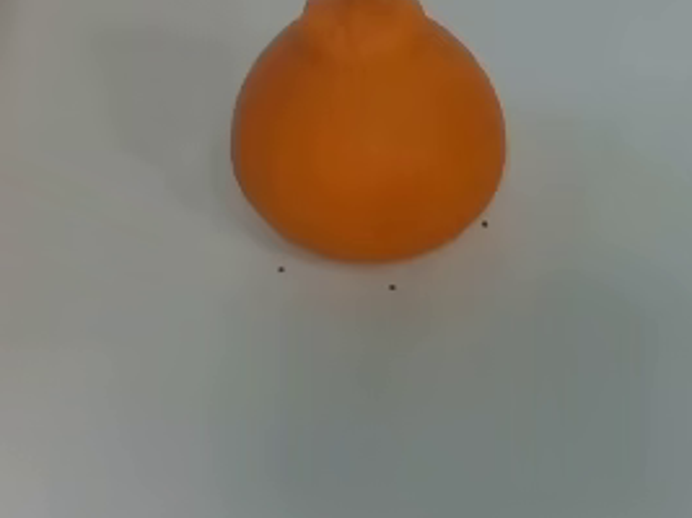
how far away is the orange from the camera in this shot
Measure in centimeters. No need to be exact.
Around 46 centimetres.
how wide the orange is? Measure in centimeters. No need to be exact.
Around 8 centimetres.
